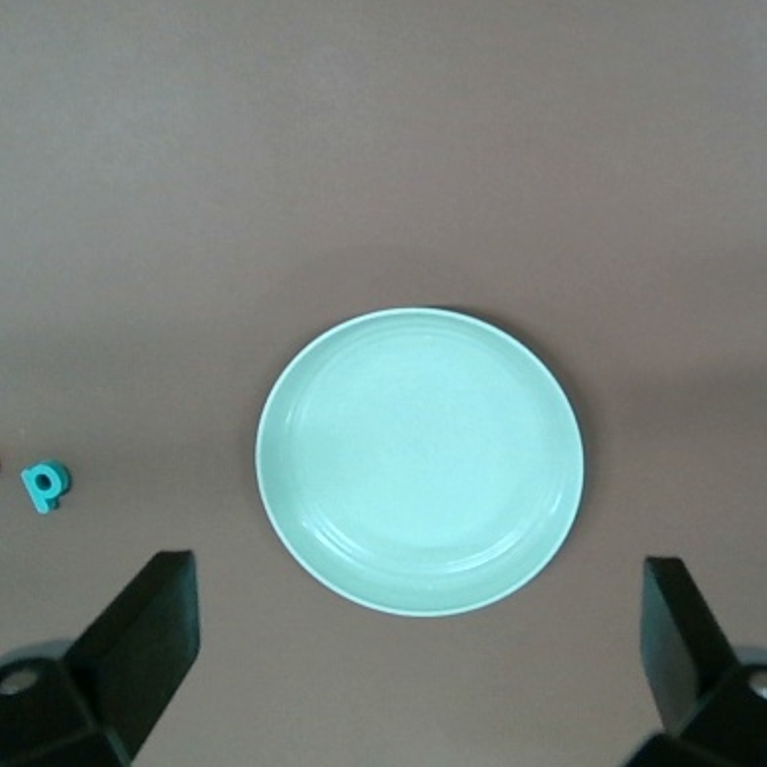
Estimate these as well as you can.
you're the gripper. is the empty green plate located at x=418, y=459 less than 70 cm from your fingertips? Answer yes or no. Yes.
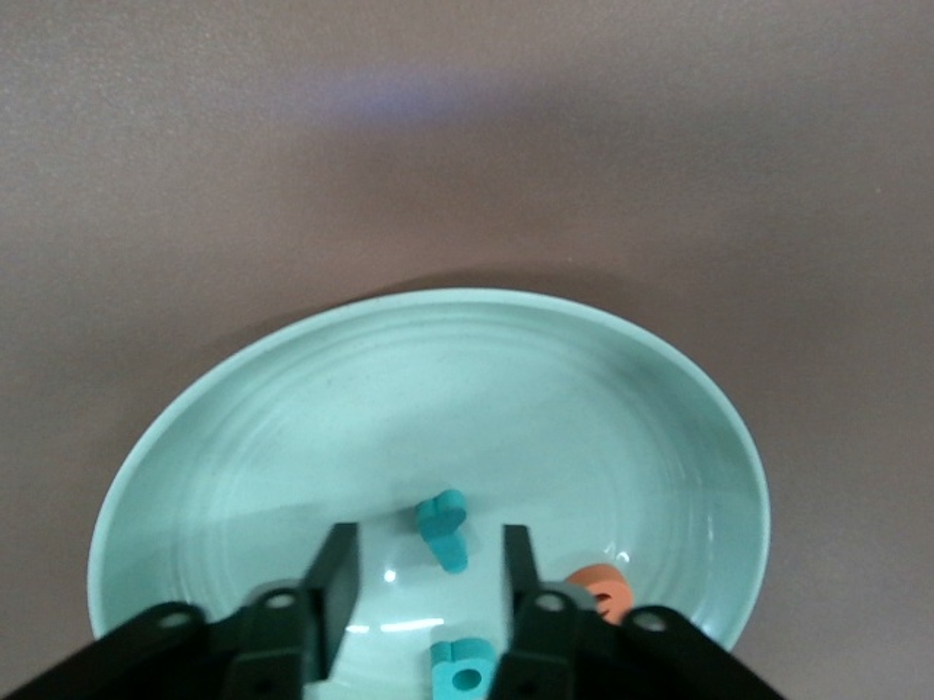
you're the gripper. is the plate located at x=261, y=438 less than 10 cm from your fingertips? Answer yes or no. Yes.
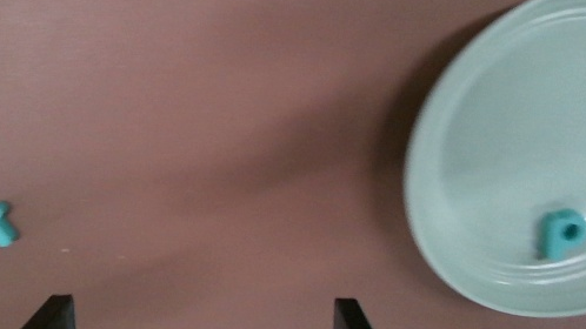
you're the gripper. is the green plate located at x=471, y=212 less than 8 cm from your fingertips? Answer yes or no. No.
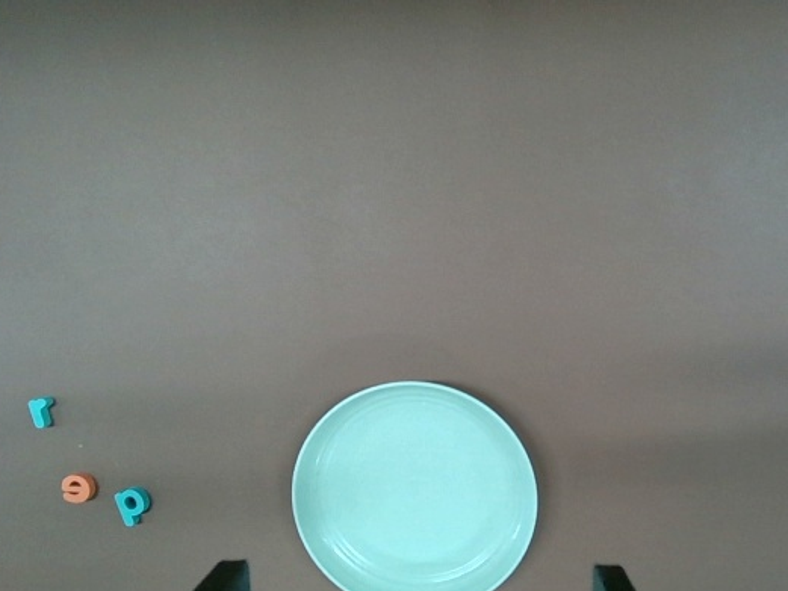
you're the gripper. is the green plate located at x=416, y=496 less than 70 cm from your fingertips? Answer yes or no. Yes.
